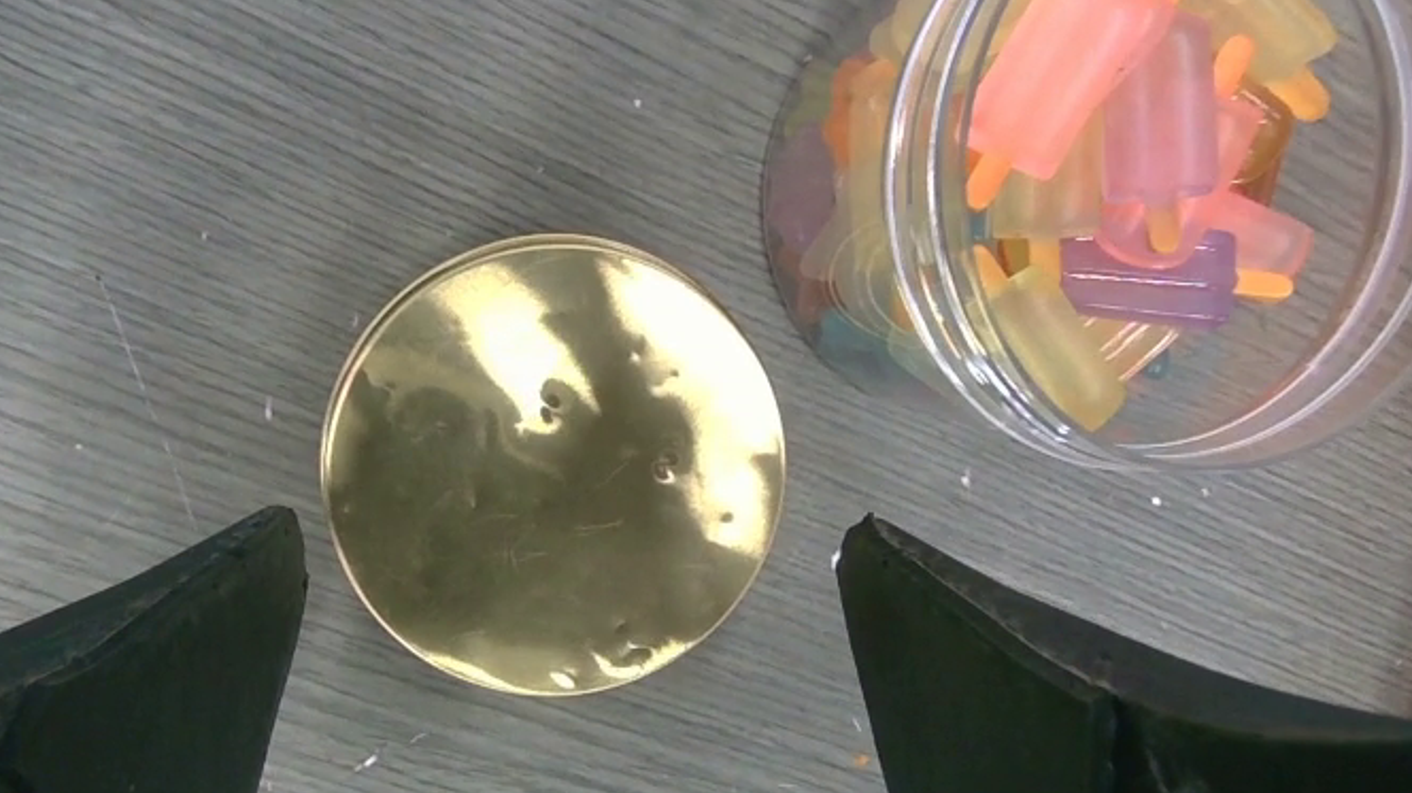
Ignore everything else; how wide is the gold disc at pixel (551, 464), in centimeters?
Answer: roughly 8.2cm
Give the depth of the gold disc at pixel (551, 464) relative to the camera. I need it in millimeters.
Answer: roughly 162mm
